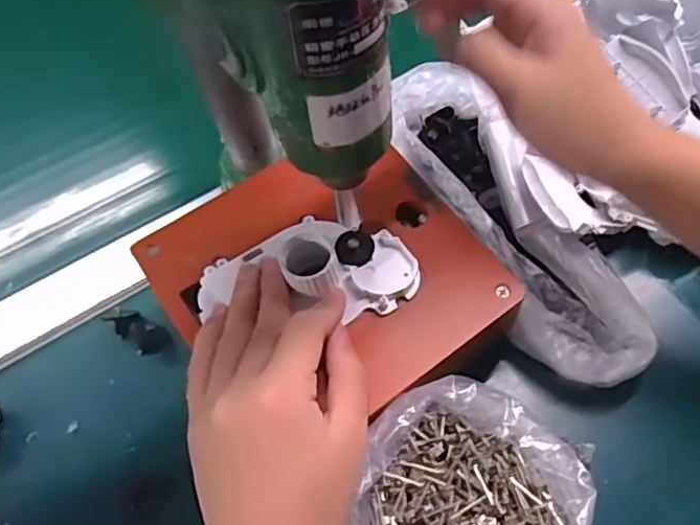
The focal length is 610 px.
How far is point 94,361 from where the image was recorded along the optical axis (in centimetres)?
39.2

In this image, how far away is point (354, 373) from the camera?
0.28 meters

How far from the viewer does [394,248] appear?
0.33m

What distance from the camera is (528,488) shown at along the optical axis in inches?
10.31

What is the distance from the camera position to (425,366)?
0.989 ft

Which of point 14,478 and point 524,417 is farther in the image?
point 14,478

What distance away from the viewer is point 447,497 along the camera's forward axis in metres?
0.27

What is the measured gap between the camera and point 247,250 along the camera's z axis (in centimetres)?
33.7

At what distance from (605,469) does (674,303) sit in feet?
0.39

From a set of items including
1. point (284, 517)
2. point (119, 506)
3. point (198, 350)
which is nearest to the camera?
point (284, 517)

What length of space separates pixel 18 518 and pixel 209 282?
15.6 centimetres

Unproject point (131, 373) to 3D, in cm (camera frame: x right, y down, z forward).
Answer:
(-12.4, 6.5, 38.8)

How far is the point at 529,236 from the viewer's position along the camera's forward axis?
366 mm

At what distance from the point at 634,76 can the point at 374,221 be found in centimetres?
18.8

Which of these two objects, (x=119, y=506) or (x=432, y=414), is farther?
(x=119, y=506)

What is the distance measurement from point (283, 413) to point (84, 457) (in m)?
0.17

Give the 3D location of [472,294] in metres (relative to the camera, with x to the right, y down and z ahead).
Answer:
(0.065, 0.017, 0.317)

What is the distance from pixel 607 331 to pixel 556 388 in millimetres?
52

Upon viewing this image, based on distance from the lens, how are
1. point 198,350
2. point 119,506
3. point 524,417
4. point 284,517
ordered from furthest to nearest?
point 119,506 → point 198,350 → point 524,417 → point 284,517

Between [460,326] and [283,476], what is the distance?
0.11 m

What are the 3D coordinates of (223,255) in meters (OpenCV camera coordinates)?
(-0.064, -0.004, 0.335)

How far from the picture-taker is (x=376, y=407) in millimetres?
288

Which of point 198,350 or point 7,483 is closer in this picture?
point 198,350
